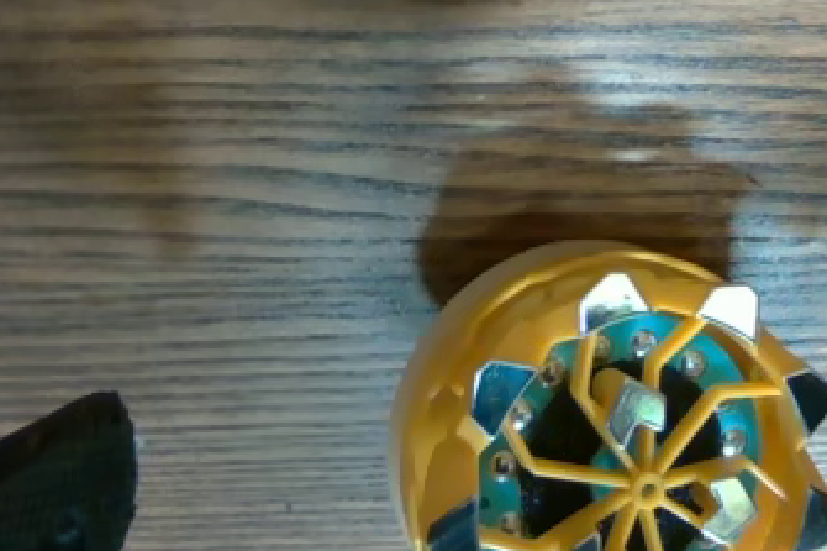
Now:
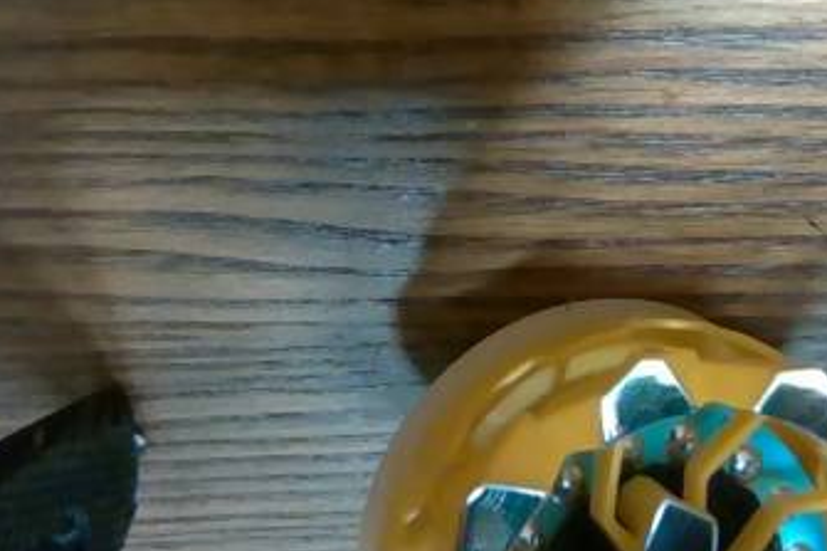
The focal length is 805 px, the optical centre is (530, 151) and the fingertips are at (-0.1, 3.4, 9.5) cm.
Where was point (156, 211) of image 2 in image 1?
[229, 165]
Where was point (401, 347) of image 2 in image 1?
[421, 280]
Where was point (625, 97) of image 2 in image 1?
[602, 77]
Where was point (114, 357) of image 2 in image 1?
[188, 285]
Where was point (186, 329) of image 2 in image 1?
[247, 263]
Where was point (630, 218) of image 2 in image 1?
[606, 175]
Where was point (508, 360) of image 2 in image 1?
[504, 285]
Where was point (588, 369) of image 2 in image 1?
[569, 287]
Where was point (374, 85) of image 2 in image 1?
[406, 65]
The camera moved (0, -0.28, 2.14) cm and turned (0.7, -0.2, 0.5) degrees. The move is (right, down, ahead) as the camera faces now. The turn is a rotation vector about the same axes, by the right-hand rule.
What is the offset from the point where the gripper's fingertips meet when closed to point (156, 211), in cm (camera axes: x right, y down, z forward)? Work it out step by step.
In image 1: (229, 165)
Lens distortion: small
With the camera's turn undone = (229, 165) rotated by (-0.7, 0.2, -0.5) degrees = (232, 177)
Disparity in x = 232 − 156 = 76 px
Pixels from centre = 232 − 530 = -298 px
Depth = (focal length × move right − pixels from centre × move ahead) ÷ disparity = (805 × 0 − (-298) × 2.14) ÷ 76 = (0 − (-637.72)) ÷ 76 = 637.72 ÷ 76 = 8.4 cm
Right of the camera = (x − centre x) × depth ÷ focal length = (156 − 530) × 8.4 ÷ 805 = -3.9 cm
Down from the camera = (y − centre y) × depth ÷ focal length = (211 − 151) × 8.4 ÷ 805 = 0.6 cm
Offset = (right, down, depth) − fingertips = (-3.9, 0.6, 8.4) − (-0.1, 3.4, 9.5) = (-3.8, -2.8, -1.1) cm
Would the fingertips close on that exact spot? no
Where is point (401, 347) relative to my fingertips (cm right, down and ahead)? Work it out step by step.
In image 1: (421, 280)
Lens distortion: small
With the camera's turn undone = (421, 280) rotated by (-0.7, 0.2, -0.5) degrees = (425, 291)
Disparity in y = 291 − 347 = -56 px
Pixels from centre = 291 − 151 = 140 px
Depth = (focal length × move down − pixels from centre × move ahead) ÷ disparity = (805 × (-0.28) − 140 × 2.14) ÷ (-56) = (-225.4 − 299.6) ÷ (-56) = -525 ÷ (-56) = 9.4 cm
Right of the camera = (x − centre x) × depth ÷ focal length = (401 − 530) × 9.4 ÷ 805 = -1.5 cm
Down from the camera = (y − centre y) × depth ÷ focal length = (347 − 151) × 9.4 ÷ 805 = 2.3 cm
Offset = (right, down, depth) − fingertips = (-1.5, 2.3, 9.4) − (-0.1, 3.4, 9.5) = (-1.4, -1.1, -0.1) cm
Would the fingertips close on that exact spot? maybe
